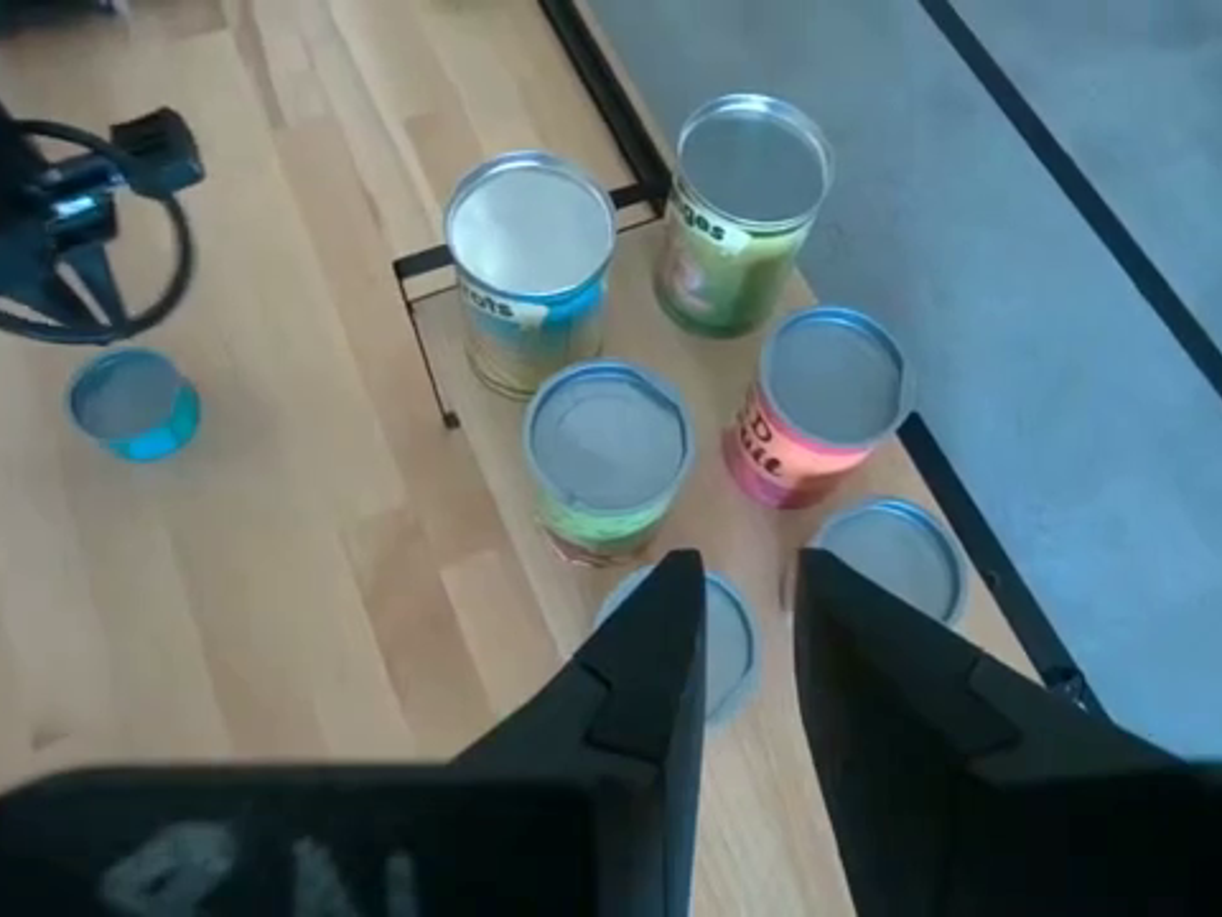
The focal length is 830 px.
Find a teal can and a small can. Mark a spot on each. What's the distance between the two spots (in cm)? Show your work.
Teal can: pixel (131, 398), depth ≈ 50.8 cm
Small can: pixel (604, 419), depth ≈ 32.2 cm
Offset in the image plane ≈ 30.5 cm
Depth offset = 50.8 - 32.2 = 18.6 cm
Total distance = √(offset in the image plane² + depth offset²) = √(30.5² + 18.6²) = 35.7 cm
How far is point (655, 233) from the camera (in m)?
0.444
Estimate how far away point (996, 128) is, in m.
1.814
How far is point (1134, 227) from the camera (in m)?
1.769
